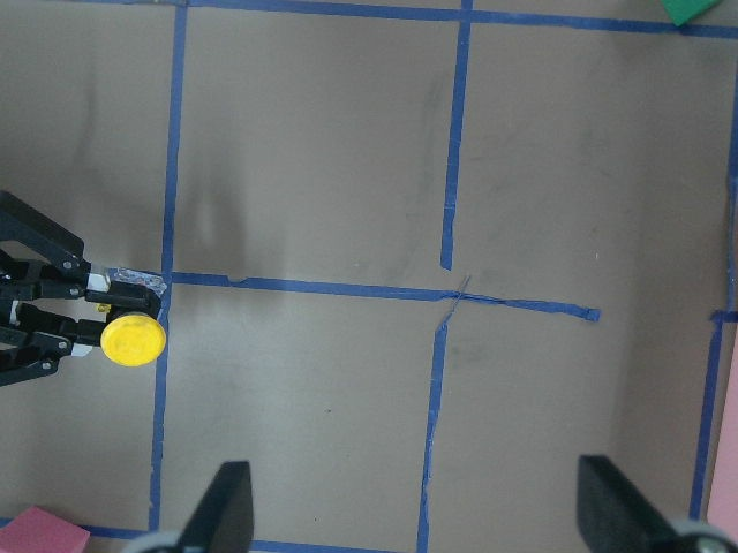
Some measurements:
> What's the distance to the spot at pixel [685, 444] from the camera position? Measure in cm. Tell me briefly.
46.8cm, roughly.
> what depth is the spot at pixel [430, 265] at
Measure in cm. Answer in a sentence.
The camera is 46.4cm from the spot at pixel [430, 265].
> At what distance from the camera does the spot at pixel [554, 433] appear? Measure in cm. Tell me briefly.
47.0cm, roughly.
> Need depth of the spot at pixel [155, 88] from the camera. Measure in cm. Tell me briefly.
Somewhere near 46.0cm.
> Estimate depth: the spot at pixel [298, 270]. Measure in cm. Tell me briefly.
Close to 46.7cm.
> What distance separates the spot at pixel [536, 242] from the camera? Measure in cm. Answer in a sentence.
It's roughly 46.0cm from the lens.
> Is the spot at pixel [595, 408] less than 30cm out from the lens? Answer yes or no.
No
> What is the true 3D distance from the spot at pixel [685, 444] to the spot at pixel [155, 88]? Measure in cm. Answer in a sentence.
I get 55.6cm.
